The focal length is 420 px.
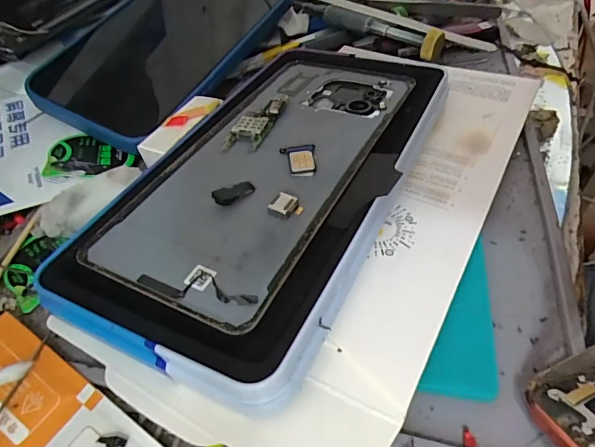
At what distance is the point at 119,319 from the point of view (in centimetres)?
12.5

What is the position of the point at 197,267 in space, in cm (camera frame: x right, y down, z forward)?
(-3.3, 1.5, 13.9)

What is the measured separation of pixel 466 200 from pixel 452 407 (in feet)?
0.27

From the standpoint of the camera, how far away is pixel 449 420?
120 millimetres

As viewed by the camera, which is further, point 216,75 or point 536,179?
point 216,75

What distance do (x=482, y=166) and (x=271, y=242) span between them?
102mm

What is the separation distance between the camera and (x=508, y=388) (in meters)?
0.13

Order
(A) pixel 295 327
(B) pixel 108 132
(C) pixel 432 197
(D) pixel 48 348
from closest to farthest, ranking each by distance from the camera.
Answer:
(A) pixel 295 327, (D) pixel 48 348, (C) pixel 432 197, (B) pixel 108 132

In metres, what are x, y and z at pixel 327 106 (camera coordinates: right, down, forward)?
(0.015, -0.057, 0.206)

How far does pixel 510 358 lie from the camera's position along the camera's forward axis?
0.13m

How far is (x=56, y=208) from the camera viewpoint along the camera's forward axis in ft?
0.56

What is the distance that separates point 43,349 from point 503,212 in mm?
181

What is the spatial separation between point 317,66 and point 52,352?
18.8 cm

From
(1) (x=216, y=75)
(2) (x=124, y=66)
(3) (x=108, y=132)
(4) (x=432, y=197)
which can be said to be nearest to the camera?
(4) (x=432, y=197)

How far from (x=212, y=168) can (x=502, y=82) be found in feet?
0.55

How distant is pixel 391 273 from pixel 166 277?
76 mm

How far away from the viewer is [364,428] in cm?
11.0

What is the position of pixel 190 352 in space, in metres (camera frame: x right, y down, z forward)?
(-0.029, 0.035, 0.114)

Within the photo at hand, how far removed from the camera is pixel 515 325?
13.9 cm

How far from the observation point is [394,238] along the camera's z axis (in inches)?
6.11

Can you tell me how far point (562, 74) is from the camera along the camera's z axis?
0.839 ft

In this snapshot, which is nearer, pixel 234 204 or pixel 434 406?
pixel 434 406

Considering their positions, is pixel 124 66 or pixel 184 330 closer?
pixel 184 330
